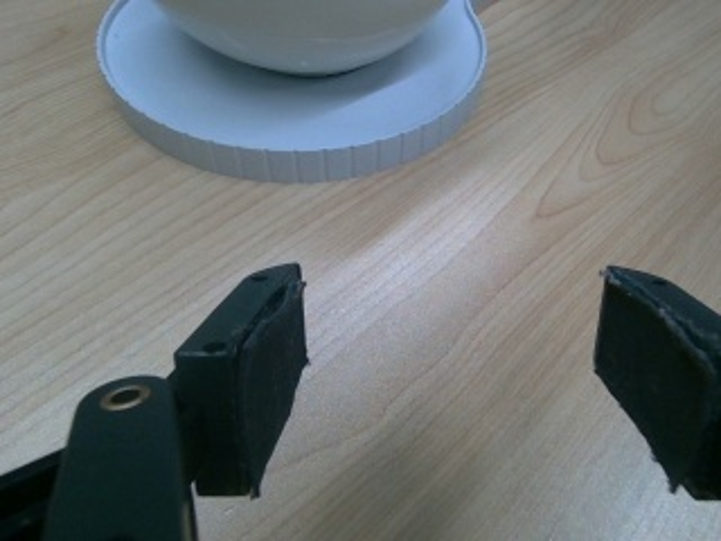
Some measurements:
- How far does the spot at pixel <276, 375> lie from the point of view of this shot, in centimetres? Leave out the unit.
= 8.6
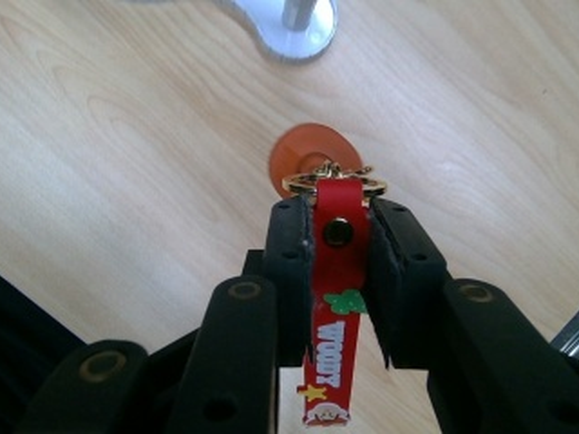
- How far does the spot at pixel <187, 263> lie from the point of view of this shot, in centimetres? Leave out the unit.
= 30.3
